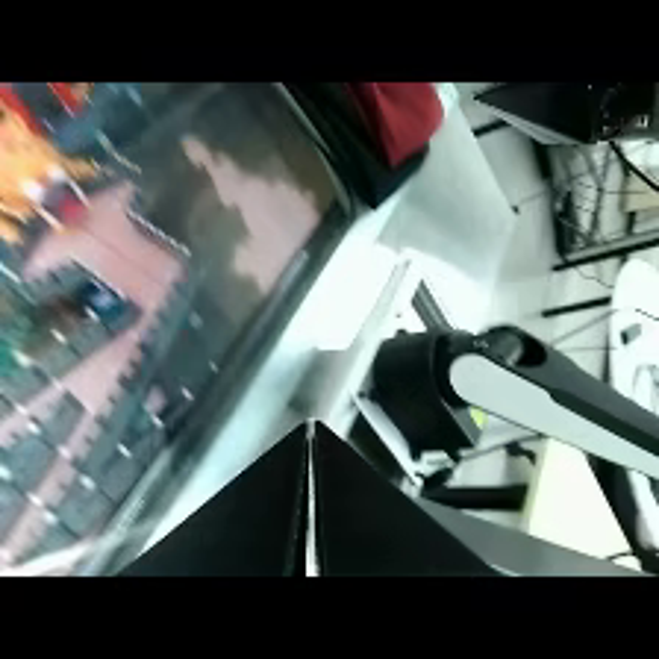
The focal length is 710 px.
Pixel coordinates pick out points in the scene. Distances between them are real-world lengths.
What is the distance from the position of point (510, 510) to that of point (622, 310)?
29.37 inches

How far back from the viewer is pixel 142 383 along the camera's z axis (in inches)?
21.83

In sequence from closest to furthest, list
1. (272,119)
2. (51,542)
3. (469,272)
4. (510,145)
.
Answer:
(51,542) → (272,119) → (469,272) → (510,145)

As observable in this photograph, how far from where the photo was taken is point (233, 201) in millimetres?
670

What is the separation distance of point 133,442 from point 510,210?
855 millimetres

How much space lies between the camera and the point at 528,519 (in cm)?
94.4

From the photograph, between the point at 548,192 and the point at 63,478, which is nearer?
the point at 63,478

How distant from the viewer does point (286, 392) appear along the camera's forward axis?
2.221 ft

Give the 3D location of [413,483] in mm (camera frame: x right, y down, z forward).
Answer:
(116, 157, 772)

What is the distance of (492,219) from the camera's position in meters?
1.13

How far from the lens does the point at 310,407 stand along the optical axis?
69.5 cm

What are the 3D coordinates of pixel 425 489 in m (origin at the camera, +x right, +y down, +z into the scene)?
(0.136, 0.173, 0.818)

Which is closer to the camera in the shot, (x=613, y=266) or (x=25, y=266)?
(x=25, y=266)

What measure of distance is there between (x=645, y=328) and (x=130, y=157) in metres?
1.46

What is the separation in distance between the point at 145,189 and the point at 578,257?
3.13m

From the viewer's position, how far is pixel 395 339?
751mm

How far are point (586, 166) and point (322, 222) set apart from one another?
3466 millimetres

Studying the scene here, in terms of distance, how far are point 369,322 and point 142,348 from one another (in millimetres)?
307

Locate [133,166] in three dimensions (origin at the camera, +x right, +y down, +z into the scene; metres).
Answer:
(-0.144, -0.145, 0.585)

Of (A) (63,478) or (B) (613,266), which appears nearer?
(A) (63,478)

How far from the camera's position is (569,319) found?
10.938 feet

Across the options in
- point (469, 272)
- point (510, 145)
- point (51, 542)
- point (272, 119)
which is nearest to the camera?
point (51, 542)

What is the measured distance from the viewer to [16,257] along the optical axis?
490 mm
